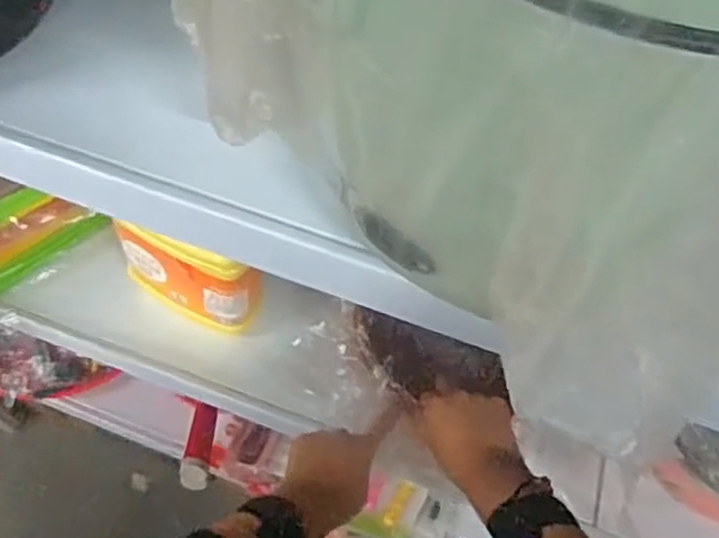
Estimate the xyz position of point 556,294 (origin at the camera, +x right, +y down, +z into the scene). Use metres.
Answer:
(0.077, 0.009, 0.290)

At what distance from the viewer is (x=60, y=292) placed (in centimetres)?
73.9

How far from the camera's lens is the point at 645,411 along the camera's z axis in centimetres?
33.0

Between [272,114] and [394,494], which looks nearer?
[272,114]

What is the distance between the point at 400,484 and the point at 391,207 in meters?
0.769

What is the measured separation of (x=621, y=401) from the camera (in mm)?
328

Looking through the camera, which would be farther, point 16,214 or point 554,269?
point 16,214

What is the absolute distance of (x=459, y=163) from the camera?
257 mm

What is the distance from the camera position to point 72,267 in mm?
740

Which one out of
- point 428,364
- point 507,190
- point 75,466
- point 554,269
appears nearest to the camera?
point 507,190

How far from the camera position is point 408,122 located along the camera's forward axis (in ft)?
0.878

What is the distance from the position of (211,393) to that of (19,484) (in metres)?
0.927

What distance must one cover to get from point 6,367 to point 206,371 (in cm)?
22.6

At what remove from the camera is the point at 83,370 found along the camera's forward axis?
40.66 inches

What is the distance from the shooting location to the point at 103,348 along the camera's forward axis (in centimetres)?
76.1

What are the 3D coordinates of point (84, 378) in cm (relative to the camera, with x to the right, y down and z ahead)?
(-41.4, 16.2, 103.6)

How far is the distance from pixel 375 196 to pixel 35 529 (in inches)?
55.80

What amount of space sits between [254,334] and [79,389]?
0.443m

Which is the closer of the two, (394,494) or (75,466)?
(394,494)

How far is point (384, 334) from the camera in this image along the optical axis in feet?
2.111

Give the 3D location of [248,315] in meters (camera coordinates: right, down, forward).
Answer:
(-0.113, 0.044, 0.695)

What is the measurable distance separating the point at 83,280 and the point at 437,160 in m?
0.584

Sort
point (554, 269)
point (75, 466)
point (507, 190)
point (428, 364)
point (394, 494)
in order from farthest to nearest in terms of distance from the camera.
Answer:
point (75, 466) > point (394, 494) > point (428, 364) > point (554, 269) > point (507, 190)
